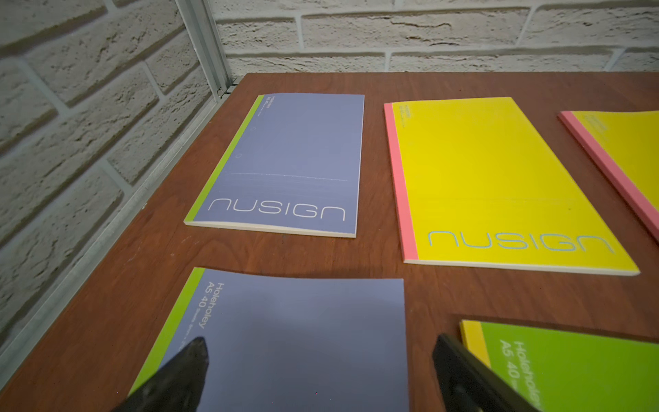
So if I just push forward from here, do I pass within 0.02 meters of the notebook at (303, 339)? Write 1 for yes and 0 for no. 0
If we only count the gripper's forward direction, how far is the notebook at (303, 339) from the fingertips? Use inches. Something like 1.2 inches.
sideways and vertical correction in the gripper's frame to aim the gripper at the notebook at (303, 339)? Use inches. Move the gripper 0.5 inches left and 1.7 inches down.
